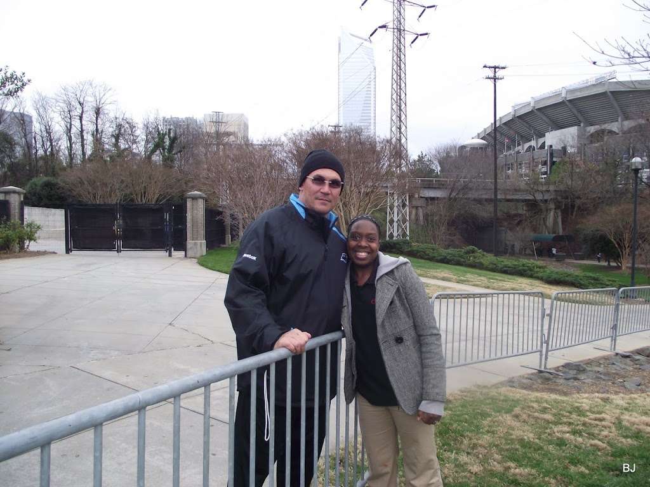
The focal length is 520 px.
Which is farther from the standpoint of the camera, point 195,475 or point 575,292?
point 575,292

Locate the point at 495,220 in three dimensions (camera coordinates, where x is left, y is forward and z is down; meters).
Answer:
(-11.22, 34.19, -1.52)

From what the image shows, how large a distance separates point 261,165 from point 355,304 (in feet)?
70.1

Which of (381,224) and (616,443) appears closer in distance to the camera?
(616,443)

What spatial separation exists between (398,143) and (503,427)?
76.0ft

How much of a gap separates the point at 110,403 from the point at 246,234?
115 cm

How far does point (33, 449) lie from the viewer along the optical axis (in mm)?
1318

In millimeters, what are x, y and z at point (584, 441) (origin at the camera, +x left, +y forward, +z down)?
(-2127, 4262, 1622)

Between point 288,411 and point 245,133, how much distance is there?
4954 centimetres

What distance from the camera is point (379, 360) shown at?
8.85 feet

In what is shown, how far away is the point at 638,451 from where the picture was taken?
13.4 ft

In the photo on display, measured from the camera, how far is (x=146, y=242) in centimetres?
1972

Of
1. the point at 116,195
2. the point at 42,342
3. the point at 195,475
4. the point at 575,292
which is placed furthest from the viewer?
the point at 116,195

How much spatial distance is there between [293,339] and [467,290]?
1313cm

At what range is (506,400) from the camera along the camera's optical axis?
5391mm

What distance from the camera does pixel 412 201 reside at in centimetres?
4200

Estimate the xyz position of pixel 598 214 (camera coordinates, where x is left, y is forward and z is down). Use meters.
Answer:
(-17.91, 33.97, -1.93)

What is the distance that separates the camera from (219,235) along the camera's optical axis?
79.3 feet

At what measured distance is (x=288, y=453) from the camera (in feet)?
7.79

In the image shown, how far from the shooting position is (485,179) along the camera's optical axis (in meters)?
44.9

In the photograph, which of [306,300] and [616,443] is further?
[616,443]

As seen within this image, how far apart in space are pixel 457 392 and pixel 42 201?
37.7 meters

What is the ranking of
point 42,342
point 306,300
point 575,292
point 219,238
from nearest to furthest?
point 306,300, point 42,342, point 575,292, point 219,238
